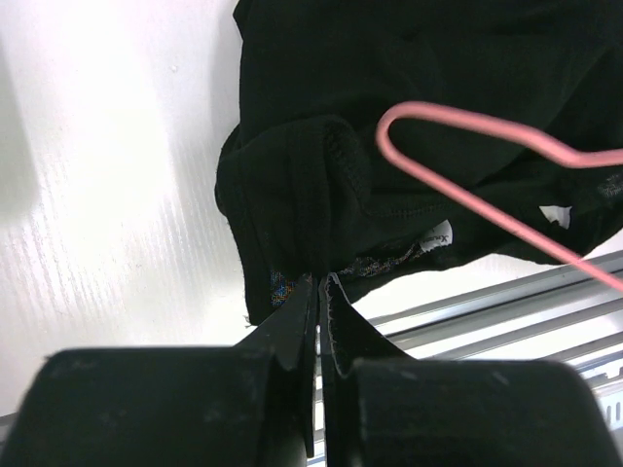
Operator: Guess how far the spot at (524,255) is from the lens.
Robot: 259 millimetres
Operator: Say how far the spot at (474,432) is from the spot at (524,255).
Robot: 263 millimetres
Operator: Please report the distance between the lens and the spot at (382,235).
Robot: 195 millimetres
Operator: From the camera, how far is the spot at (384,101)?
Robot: 182 millimetres
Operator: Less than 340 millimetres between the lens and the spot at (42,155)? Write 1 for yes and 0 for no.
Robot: 1
